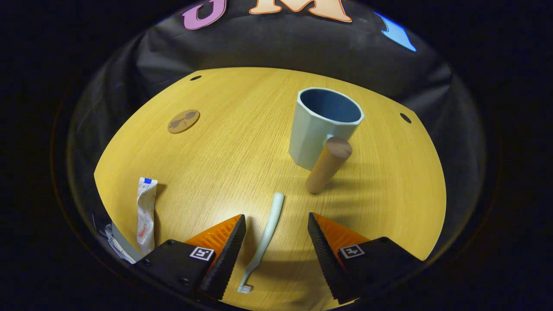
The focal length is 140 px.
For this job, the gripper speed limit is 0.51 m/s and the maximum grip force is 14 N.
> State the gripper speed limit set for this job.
The gripper speed limit is 0.51 m/s.
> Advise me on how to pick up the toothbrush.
Grip it gently across the middle of its slim handle, keeping the fingers clear of the bristles.
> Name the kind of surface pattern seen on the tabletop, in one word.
Woodgrain
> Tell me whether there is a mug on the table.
Yes, there is a mug standing on the table.
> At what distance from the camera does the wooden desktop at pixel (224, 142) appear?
About 8.5 inches
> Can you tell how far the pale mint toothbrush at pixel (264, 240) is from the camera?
About 5.2 inches
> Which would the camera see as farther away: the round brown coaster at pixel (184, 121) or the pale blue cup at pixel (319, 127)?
The round brown coaster
